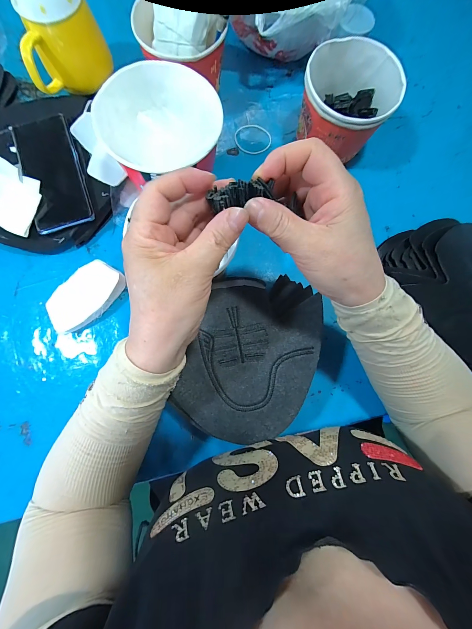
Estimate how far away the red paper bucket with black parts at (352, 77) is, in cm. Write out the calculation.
Edge pixels: (346, 37), (346, 163)
Real size across the line of sight ≈ 17.3 cm
Size in the image = 163 − 37 = 126 px
Focal length ≈ 250 px
Distance from the camera = focal length × real size / size in the image = 250 × 17.3 / 126 = 34.3 cm
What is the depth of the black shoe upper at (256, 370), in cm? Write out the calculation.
Edge pixels: (286, 275), (224, 441)
Real size across the line of sight ≈ 19.1 cm
Size in the image = √((286 − 224)² + (441 − 275)²) = 177 px
Distance from the camera = focal length × real size / size in the image = 250 × 19.1 / 177 = 27.0 cm
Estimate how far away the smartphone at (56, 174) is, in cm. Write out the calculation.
Edge pixels: (37, 120), (68, 228)
Real size across the line of sight ≈ 14.6 cm
Size in the image = √((68 − 37)² + (228 − 120)²) = 112 px
Distance from the camera = focal length × real size / size in the image = 250 × 14.6 / 112 = 32.6 cm
